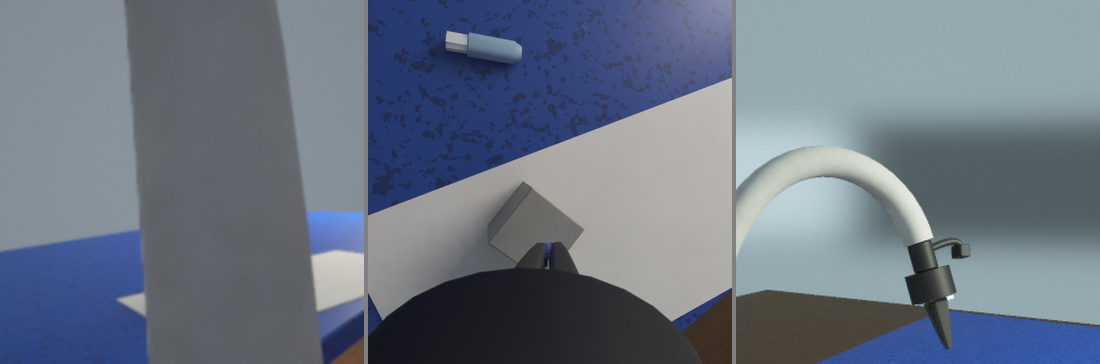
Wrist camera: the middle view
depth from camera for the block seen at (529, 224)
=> 0.200m from the camera.
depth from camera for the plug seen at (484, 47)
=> 0.228m from the camera.
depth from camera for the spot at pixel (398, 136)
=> 0.234m from the camera.
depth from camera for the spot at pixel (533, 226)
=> 0.200m from the camera.
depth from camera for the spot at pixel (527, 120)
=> 0.251m from the camera.
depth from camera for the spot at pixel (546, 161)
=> 0.255m from the camera.
